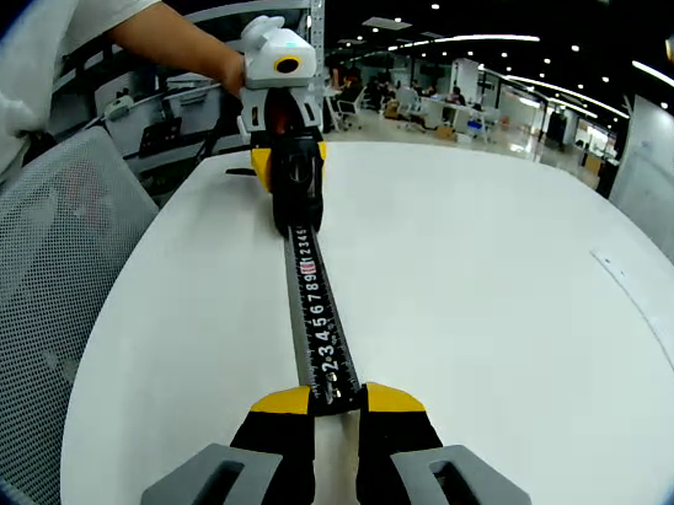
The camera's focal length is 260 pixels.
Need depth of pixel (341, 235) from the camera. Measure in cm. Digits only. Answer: 24.7
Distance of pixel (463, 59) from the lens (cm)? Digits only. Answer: 399.2
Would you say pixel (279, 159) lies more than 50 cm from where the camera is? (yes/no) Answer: no
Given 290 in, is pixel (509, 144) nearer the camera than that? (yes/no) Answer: yes
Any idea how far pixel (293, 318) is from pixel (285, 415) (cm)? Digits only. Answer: 9.0
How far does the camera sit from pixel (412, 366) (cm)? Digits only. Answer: 14.0
